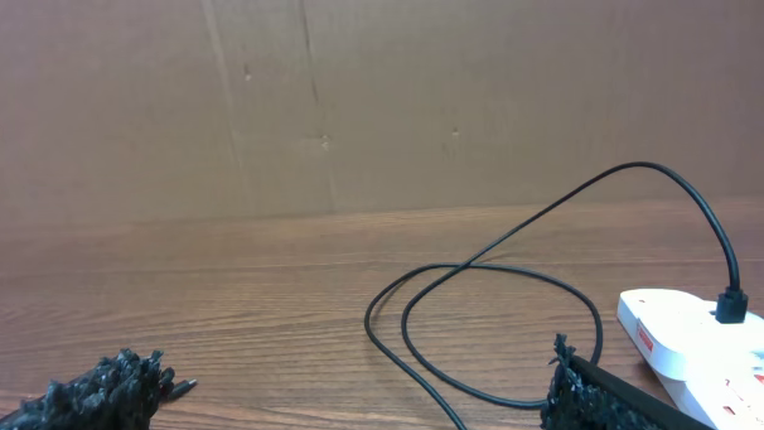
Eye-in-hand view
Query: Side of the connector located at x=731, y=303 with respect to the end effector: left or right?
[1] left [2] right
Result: [2] right
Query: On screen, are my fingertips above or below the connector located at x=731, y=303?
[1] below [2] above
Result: [1] below
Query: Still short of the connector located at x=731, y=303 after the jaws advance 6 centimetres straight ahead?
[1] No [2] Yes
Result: [2] Yes
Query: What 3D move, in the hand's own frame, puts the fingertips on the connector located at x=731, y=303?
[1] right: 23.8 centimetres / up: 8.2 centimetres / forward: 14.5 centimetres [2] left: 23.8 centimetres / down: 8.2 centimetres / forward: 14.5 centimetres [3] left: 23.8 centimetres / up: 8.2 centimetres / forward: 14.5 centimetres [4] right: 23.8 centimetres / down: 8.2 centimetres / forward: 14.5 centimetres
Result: [4] right: 23.8 centimetres / down: 8.2 centimetres / forward: 14.5 centimetres
